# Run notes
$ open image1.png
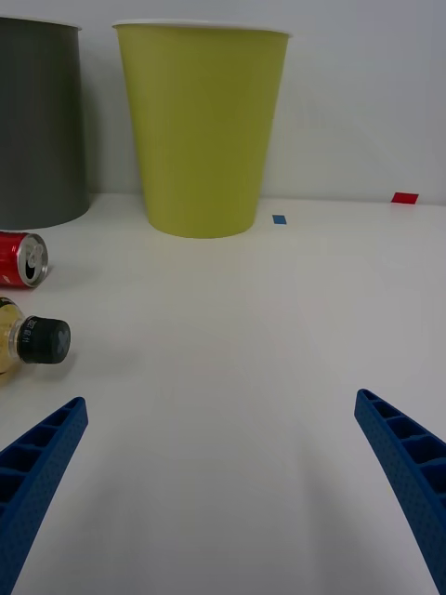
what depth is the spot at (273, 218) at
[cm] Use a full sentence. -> In camera coordinates, the spot at (273, 218) has a depth of 55.7 centimetres.
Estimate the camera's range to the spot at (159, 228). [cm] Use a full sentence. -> The spot at (159, 228) has a depth from the camera of 49.4 centimetres.
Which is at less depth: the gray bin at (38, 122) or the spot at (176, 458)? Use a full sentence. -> Comparing the gray bin at (38, 122) and the spot at (176, 458), the smaller distance from the camera belongs to the spot at (176, 458).
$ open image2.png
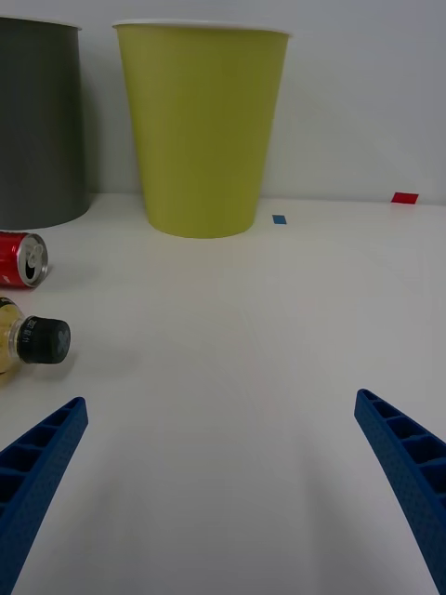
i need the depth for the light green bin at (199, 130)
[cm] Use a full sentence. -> The camera depth at the light green bin at (199, 130) is 40.0 centimetres.
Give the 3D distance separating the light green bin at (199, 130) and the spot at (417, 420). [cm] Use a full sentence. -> Measured point to point, the light green bin at (199, 130) and the spot at (417, 420) are 34.7 centimetres apart.
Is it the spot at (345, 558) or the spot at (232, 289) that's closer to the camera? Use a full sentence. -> When the spot at (345, 558) and the spot at (232, 289) are compared by distance to the camera, the closer is the spot at (345, 558).
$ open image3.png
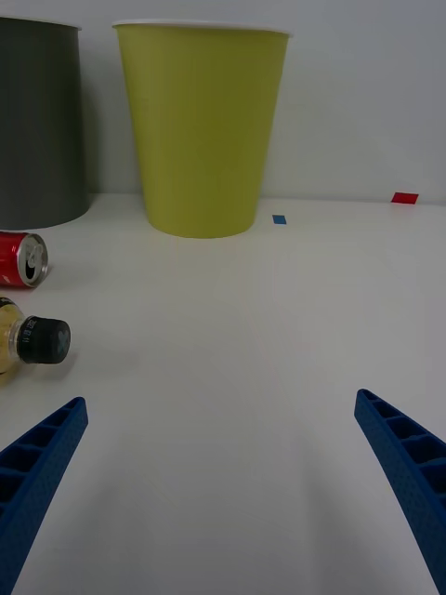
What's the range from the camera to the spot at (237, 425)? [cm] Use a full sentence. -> In camera coordinates, the spot at (237, 425) has a depth of 23.5 centimetres.
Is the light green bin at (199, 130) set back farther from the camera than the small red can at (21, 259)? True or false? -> true
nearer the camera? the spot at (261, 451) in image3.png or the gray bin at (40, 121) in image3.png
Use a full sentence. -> Of the gray bin at (40, 121) in image3.png and the spot at (261, 451) in image3.png, the one nearer the lens is the spot at (261, 451) in image3.png.
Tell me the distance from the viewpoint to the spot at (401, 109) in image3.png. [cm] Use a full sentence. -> The z-distance from the camera to the spot at (401, 109) in image3.png is 57.7 centimetres.
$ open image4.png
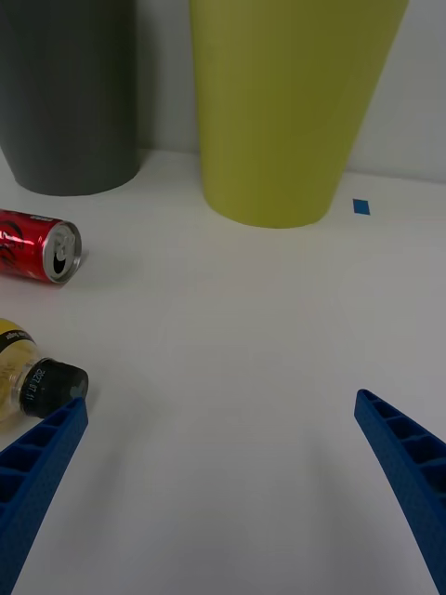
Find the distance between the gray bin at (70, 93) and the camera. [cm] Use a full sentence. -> The gray bin at (70, 93) is at a depth of 35.5 centimetres.
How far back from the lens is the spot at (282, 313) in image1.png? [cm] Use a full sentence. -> The range from the camera to the spot at (282, 313) in image1.png is 34.3 centimetres.
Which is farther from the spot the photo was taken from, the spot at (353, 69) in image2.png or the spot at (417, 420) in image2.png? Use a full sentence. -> Between the spot at (353, 69) in image2.png and the spot at (417, 420) in image2.png, the greater distance from the camera belongs to the spot at (353, 69) in image2.png.
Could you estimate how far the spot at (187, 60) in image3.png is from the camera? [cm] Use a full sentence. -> From the look of it, the spot at (187, 60) in image3.png is 35.8 centimetres from the camera.
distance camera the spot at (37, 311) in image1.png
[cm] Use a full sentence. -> Seen from the camera, the spot at (37, 311) in image1.png lies at a depth of 32.9 centimetres.
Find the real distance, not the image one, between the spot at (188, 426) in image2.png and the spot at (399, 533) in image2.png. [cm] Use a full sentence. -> Going straight from the spot at (188, 426) in image2.png to the spot at (399, 533) in image2.png covers 12.8 centimetres.
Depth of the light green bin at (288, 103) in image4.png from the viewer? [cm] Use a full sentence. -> The distance from the camera to the light green bin at (288, 103) in image4.png is 30.6 centimetres.
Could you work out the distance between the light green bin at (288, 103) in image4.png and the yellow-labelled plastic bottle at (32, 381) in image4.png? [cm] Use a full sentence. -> Going straight from the light green bin at (288, 103) in image4.png to the yellow-labelled plastic bottle at (32, 381) in image4.png covers 28.4 centimetres.
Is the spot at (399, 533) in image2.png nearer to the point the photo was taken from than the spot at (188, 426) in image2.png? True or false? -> true
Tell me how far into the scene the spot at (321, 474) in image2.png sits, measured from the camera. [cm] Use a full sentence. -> The estimated depth of the spot at (321, 474) in image2.png from the camera is 20.8 centimetres.
